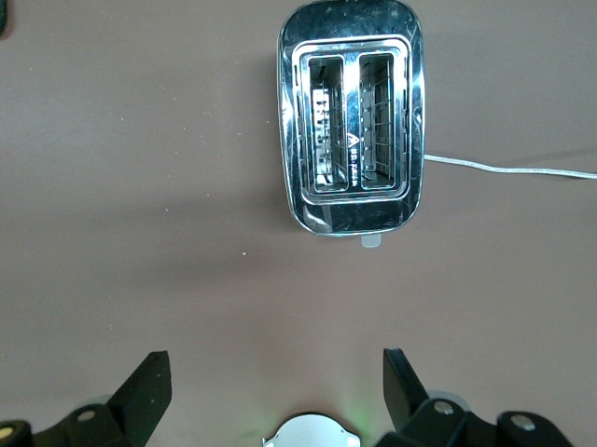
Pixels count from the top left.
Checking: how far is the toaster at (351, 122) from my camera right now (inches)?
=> 15.0 inches
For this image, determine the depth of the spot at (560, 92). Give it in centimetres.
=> 53.9 centimetres
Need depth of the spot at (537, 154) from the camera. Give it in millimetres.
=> 562 millimetres
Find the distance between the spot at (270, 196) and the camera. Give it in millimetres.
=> 580 millimetres
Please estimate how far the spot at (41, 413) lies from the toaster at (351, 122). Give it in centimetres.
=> 78.3 centimetres
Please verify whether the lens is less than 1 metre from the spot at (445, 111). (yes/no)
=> yes
